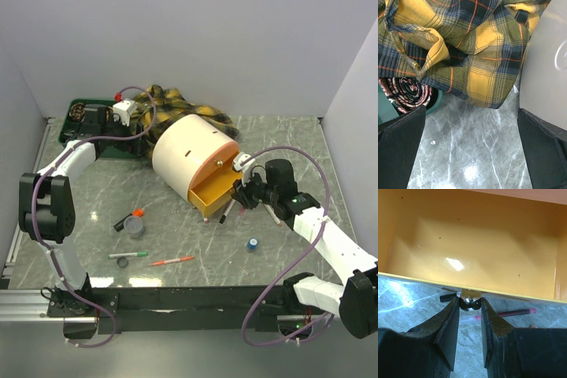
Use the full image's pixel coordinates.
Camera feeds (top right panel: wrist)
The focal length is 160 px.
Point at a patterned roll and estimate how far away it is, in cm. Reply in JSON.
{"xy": [404, 91], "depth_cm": 23.2}
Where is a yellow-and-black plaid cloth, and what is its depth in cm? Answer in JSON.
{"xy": [470, 42], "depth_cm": 22.2}
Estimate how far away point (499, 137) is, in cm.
28.9
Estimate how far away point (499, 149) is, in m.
0.286
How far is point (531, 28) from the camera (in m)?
0.300
